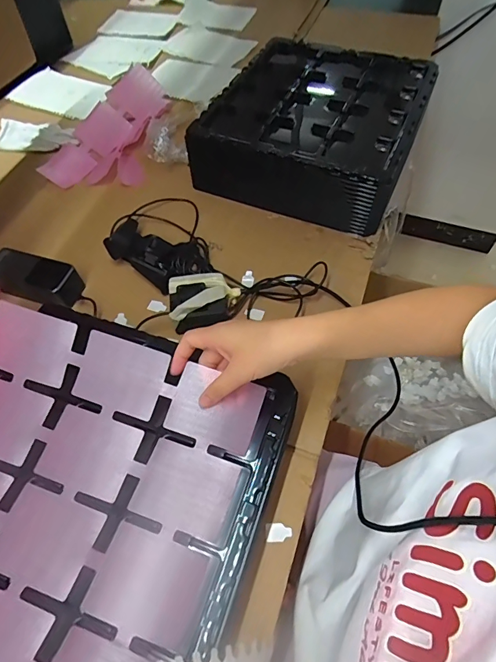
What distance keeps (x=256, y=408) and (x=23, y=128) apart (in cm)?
78.0

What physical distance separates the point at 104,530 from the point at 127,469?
5.6cm

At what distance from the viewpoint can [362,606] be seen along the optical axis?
1.096 ft

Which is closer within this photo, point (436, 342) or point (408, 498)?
point (408, 498)

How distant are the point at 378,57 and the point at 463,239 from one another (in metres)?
0.995

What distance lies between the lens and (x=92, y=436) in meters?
0.411

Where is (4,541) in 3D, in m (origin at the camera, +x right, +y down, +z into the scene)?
(-0.222, 0.193, 0.367)

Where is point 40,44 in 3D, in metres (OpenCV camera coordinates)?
(-0.493, -0.681, 0.954)

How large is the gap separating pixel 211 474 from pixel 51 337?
222 mm

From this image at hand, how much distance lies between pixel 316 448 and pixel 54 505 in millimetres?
289

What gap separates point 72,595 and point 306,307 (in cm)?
43.8

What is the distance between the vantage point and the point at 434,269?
5.139 ft

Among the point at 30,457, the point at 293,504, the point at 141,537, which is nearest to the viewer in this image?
the point at 141,537

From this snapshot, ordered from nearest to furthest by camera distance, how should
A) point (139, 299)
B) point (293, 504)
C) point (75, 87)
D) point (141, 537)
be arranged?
1. point (141, 537)
2. point (293, 504)
3. point (139, 299)
4. point (75, 87)

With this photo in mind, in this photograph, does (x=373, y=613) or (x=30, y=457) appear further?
(x=30, y=457)

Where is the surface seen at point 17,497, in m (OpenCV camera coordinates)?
(-0.223, 0.160, 0.386)

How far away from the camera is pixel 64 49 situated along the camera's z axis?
3.349ft

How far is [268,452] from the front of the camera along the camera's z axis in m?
0.407

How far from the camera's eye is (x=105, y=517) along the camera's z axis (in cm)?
37.8

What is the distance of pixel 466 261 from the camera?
5.182 feet

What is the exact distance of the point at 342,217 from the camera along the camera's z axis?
65.1cm

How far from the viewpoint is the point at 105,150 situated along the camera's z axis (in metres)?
0.762

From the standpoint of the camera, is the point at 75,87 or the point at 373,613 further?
the point at 75,87
